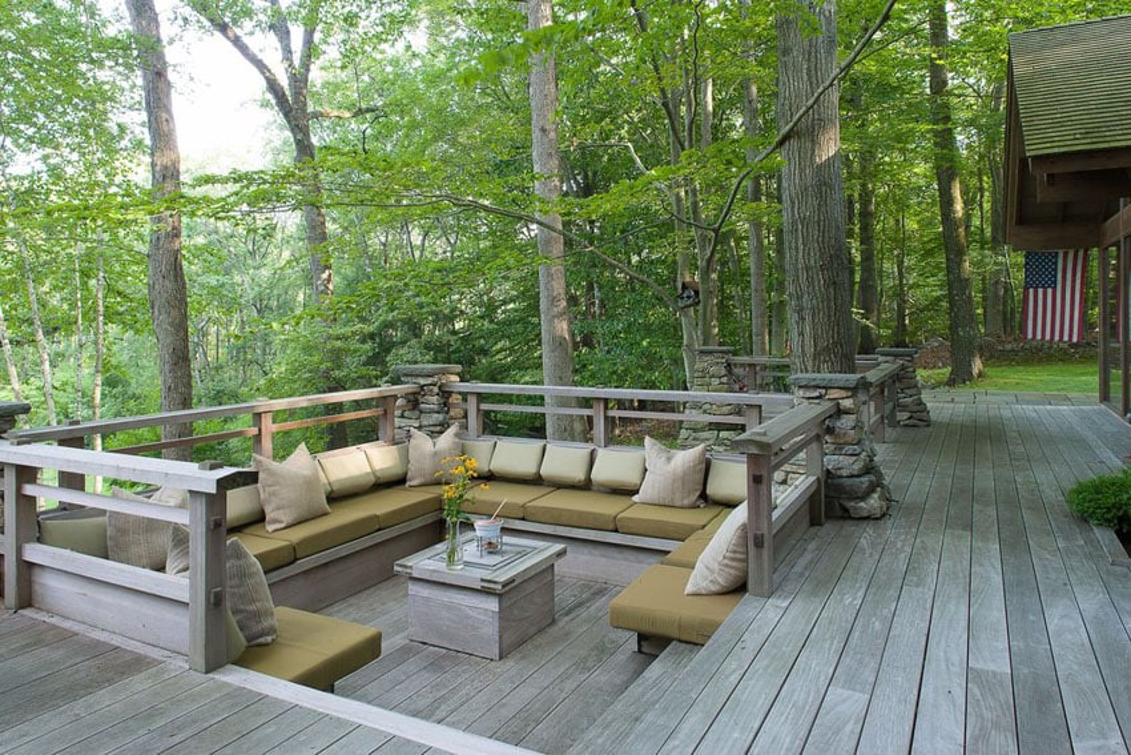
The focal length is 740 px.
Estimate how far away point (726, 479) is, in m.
5.238
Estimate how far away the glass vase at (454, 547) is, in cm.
435.9
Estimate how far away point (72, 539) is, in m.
3.391
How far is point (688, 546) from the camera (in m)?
4.229
